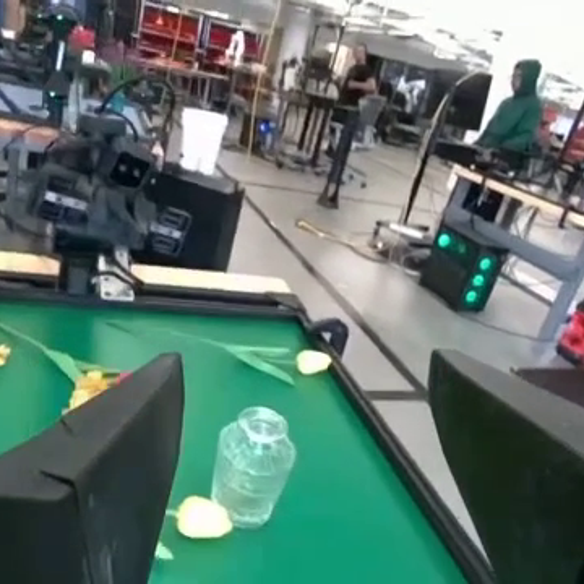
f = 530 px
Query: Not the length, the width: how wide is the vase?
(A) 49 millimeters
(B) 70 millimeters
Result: B
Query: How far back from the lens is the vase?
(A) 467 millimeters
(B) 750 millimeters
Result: A
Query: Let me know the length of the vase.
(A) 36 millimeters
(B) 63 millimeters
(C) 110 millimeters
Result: C
